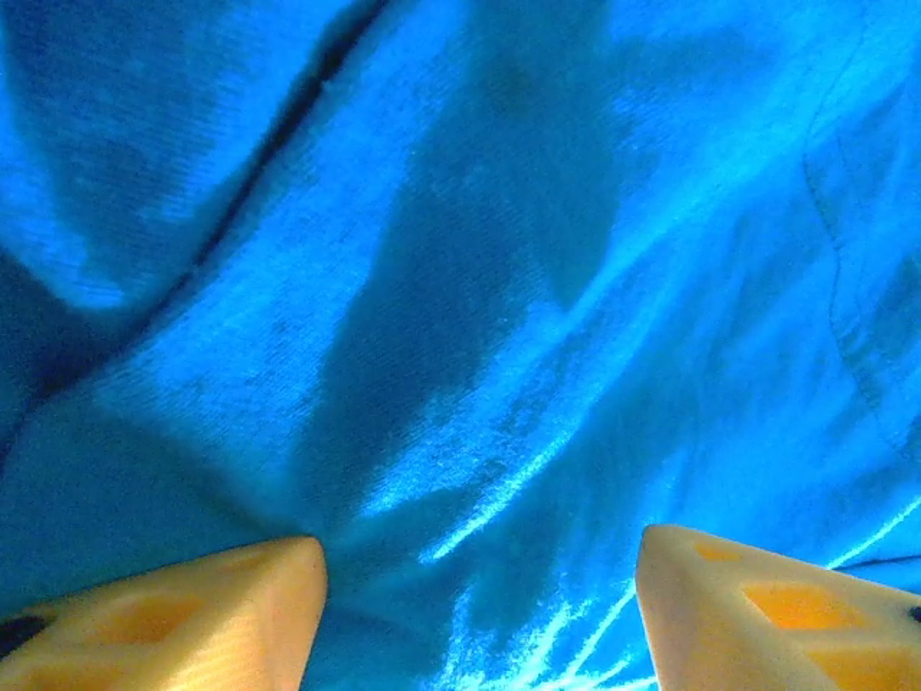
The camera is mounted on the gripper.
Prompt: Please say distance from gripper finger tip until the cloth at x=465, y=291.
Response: 1.8 inches

